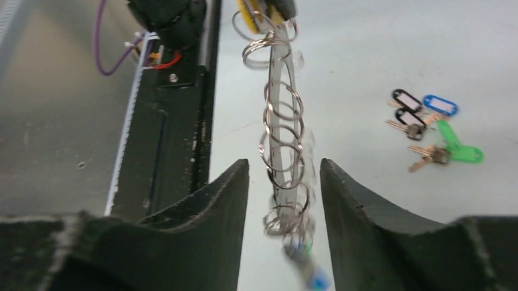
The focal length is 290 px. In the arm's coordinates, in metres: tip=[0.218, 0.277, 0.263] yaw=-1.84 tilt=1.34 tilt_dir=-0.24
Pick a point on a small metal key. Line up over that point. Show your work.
Small metal key: pixel (414, 130)
Going straight down, the gripper lands at: (308, 229)
Error right in the picture ≈ 0.154 m
Error up in the picture ≈ 0.129 m
Picture right, in the arm's axes = (cos(yaw), sin(yaw)) = (cos(-1.84), sin(-1.84)) = (-0.266, -0.964)
Picture up, in the arm's axes = (-sin(yaw), cos(yaw)) = (0.964, -0.266)
Move = error right * picture right + error up * picture up = 0.154 * (-0.266, -0.964) + 0.129 * (0.964, -0.266) = (0.083, -0.183) m
Target = tip + move = (0.218, 0.277) + (0.083, -0.183) = (0.301, 0.094) m
Length of the move = sqrt(0.083^2 + (-0.183)^2) = 0.201 m
Lined up before the move (within 0.02 m)? 0.201 >= 0.02, so no
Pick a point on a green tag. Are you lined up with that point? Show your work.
Green tag: pixel (468, 154)
Going straight down, the gripper lands at: (308, 229)
Error right in the picture ≈ 0.217 m
Error up in the picture ≈ 0.091 m
Picture right, in the arm's axes = (cos(yaw), sin(yaw)) = (cos(-1.84), sin(-1.84)) = (-0.266, -0.964)
Picture up, in the arm's axes = (-sin(yaw), cos(yaw)) = (0.964, -0.266)
Move = error right * picture right + error up * picture up = 0.217 * (-0.266, -0.964) + 0.091 * (0.964, -0.266) = (0.030, -0.233) m
Target = tip + move = (0.218, 0.277) + (0.030, -0.233) = (0.248, 0.044) m
Length of the move = sqrt(0.030^2 + (-0.233)^2) = 0.235 m
Lined up (within 0.02 m)? 0.235 >= 0.02, so no
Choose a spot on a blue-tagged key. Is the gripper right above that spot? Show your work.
Blue-tagged key: pixel (440, 105)
Going straight down, the gripper lands at: (308, 229)
Error right in the picture ≈ 0.198 m
Error up in the picture ≈ 0.167 m
Picture right, in the arm's axes = (cos(yaw), sin(yaw)) = (cos(-1.84), sin(-1.84)) = (-0.266, -0.964)
Picture up, in the arm's axes = (-sin(yaw), cos(yaw)) = (0.964, -0.266)
Move = error right * picture right + error up * picture up = 0.198 * (-0.266, -0.964) + 0.167 * (0.964, -0.266) = (0.108, -0.235) m
Target = tip + move = (0.218, 0.277) + (0.108, -0.235) = (0.326, 0.042) m
Length of the move = sqrt(0.108^2 + (-0.235)^2) = 0.259 m
Lined up (within 0.02 m)? 0.259 >= 0.02, so no
